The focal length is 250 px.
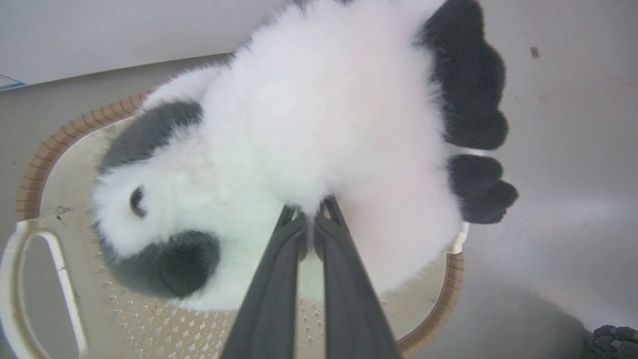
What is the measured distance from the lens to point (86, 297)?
18.5 cm

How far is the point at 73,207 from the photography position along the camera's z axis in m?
0.183

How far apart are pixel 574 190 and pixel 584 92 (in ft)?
0.588

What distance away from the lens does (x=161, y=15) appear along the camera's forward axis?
0.224 metres

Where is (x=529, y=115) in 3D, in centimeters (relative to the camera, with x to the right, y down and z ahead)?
(34.9, -9.5, 38.8)

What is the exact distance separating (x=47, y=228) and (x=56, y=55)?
0.666 ft

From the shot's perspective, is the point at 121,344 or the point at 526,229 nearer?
the point at 121,344

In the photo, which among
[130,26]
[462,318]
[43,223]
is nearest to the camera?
[43,223]

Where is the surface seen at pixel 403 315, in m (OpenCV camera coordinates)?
(0.074, 0.121, 0.204)

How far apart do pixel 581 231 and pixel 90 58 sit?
73.6 cm

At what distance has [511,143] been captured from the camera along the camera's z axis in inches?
14.93

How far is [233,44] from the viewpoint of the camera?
290 millimetres

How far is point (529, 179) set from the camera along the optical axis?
1.237ft

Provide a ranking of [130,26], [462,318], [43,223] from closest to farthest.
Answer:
1. [43,223]
2. [130,26]
3. [462,318]

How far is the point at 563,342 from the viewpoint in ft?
1.167

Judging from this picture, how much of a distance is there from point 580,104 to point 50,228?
71.4 centimetres

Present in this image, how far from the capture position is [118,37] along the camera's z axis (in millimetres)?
242

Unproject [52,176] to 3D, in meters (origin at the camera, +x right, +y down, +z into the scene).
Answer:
(-0.190, 0.002, 0.168)

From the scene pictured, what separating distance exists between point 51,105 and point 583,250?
822mm

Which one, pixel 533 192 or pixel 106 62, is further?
pixel 533 192

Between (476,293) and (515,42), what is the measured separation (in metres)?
0.415

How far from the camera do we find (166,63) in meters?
0.307
